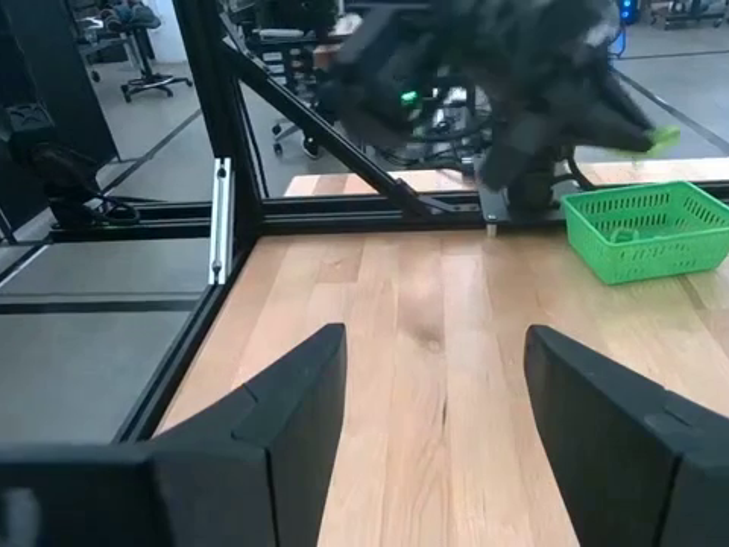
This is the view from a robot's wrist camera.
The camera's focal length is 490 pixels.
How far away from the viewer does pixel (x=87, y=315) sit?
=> 190.2 centimeters
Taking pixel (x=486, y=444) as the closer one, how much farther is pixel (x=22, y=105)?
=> 23.8 centimeters
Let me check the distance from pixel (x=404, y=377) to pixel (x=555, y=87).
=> 25.5 centimeters
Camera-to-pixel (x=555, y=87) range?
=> 32.8 centimeters
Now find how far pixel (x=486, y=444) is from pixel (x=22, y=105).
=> 63.7 centimeters
